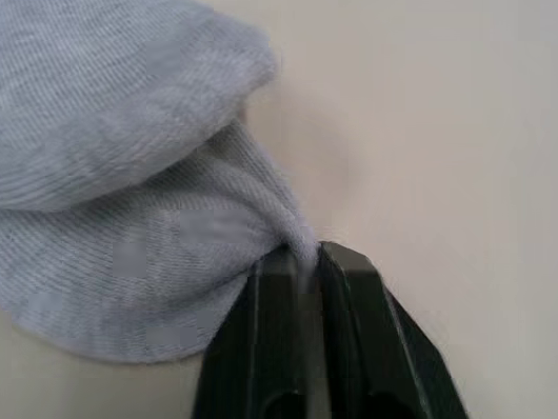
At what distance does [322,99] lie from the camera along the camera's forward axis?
11.6 centimetres

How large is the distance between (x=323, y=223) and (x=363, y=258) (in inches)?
0.53

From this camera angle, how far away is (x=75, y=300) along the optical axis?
0.09 m

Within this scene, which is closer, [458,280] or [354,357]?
[354,357]

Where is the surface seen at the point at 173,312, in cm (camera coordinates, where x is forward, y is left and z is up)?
(8.6, 2.2, -2.2)

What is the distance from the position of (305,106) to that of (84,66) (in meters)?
0.06

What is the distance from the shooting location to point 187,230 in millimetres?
88

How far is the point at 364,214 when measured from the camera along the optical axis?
10.0cm

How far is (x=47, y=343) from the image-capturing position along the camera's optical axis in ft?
0.28

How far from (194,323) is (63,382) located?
0.091ft

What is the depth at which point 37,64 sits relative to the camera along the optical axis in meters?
0.09

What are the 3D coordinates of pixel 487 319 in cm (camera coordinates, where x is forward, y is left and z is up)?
(9.4, -4.9, -2.6)

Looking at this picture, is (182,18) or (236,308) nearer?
(236,308)

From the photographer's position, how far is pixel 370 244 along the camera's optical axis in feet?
0.32

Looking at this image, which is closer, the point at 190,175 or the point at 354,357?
the point at 354,357

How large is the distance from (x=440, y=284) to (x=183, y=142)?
67 millimetres

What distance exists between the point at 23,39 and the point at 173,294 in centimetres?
6.9

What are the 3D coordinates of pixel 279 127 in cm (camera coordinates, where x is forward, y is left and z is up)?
(10.6, 0.0, 2.1)

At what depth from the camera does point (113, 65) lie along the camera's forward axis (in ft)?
0.31

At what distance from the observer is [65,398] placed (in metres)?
0.08

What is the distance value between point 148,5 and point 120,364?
0.08 m
